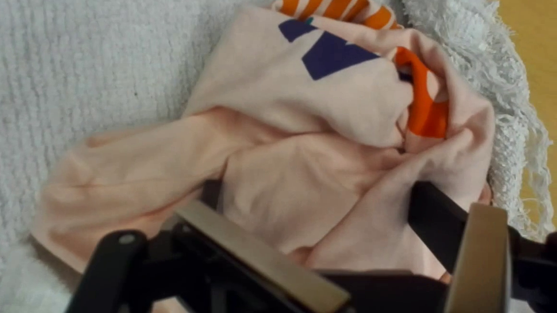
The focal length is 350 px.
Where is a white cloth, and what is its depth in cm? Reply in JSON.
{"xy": [75, 54], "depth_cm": 16.0}
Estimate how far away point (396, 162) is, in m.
0.16
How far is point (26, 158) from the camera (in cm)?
15.9
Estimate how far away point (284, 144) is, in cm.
15.3
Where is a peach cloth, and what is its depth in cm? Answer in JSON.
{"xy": [308, 144], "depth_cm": 15.3}
